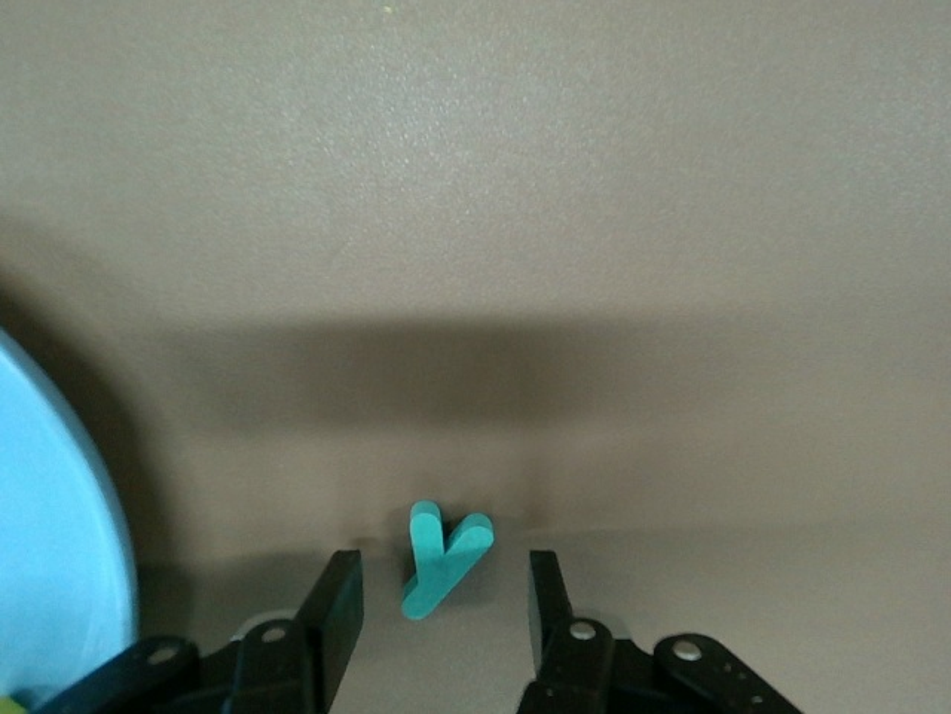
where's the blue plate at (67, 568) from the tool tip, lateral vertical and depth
left 100 millimeters, up 8 millimeters, back 11 millimeters

